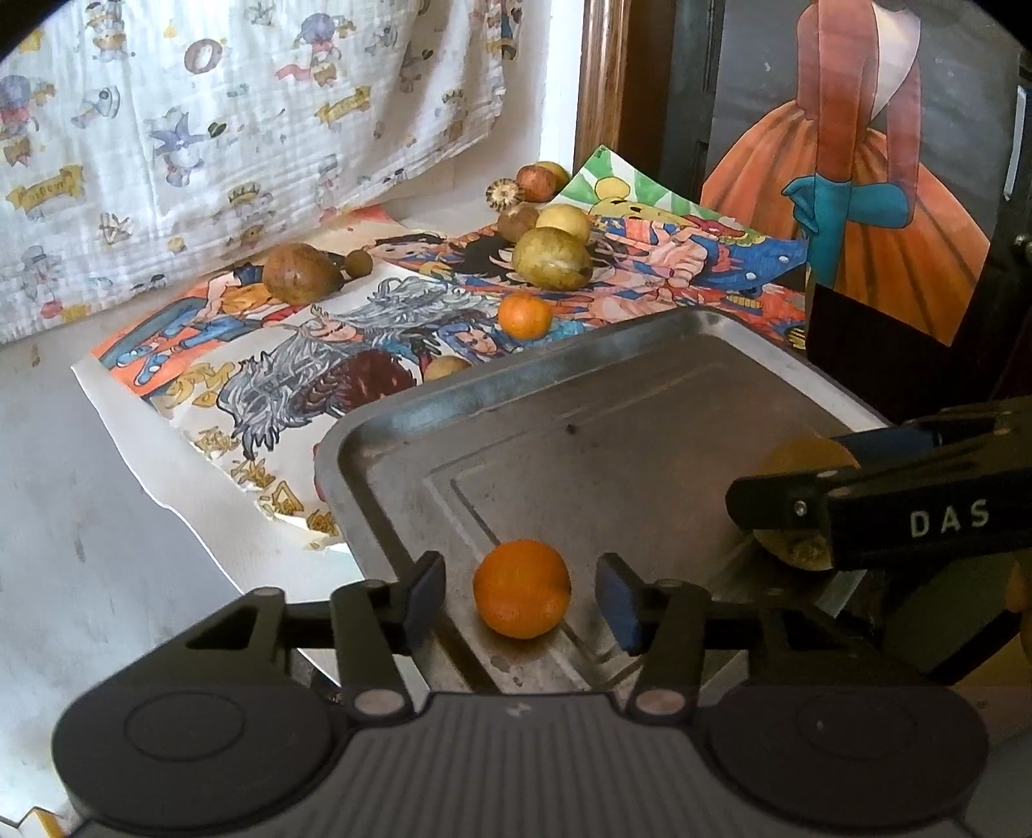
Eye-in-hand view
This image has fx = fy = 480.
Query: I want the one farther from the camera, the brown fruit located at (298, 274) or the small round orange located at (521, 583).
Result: the brown fruit
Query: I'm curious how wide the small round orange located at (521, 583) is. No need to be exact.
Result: 0.03 metres
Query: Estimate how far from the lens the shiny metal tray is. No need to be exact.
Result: 0.24 metres
